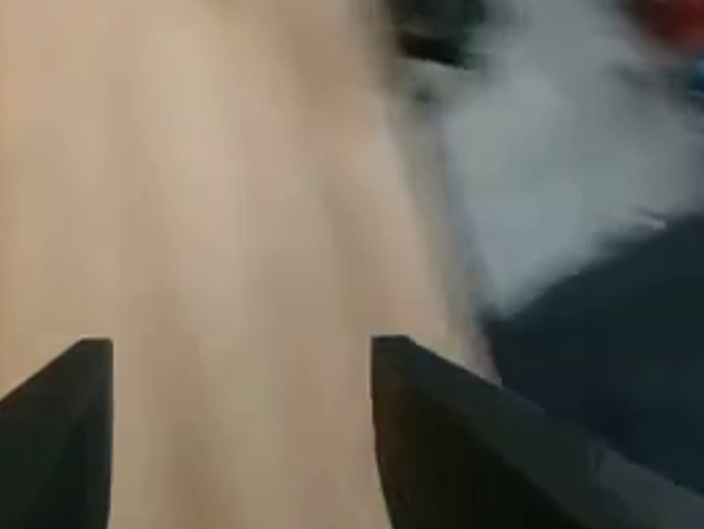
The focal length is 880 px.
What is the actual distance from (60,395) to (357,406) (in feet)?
0.628

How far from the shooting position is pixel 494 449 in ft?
0.261

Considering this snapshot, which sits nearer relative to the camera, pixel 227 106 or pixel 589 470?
pixel 589 470

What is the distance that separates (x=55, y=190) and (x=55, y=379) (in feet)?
0.369

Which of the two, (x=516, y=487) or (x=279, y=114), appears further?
(x=279, y=114)

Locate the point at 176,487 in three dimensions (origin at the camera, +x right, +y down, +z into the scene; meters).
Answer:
(-0.039, 0.049, 0.192)

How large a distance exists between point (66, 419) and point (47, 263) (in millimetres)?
111

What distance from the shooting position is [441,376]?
0.319 ft

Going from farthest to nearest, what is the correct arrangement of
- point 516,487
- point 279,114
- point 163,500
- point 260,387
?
point 279,114 > point 260,387 > point 163,500 > point 516,487

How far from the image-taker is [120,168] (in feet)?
0.697

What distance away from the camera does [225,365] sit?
0.223m

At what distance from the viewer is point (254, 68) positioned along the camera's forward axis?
0.953ft

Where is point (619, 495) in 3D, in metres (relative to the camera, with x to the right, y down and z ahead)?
(0.020, 0.017, 0.073)

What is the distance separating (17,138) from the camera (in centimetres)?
18.5

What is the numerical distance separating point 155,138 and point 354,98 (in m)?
0.136

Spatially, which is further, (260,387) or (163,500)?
(260,387)

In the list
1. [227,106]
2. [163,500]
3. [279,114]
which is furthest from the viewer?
[279,114]

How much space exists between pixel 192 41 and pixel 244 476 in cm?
13.1

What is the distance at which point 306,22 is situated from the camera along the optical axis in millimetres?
338

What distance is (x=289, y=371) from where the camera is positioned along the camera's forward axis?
0.807ft

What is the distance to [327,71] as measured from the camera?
338mm

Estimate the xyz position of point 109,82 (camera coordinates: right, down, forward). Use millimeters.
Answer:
(-64, -48, 221)

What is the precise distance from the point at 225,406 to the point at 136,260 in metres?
0.043
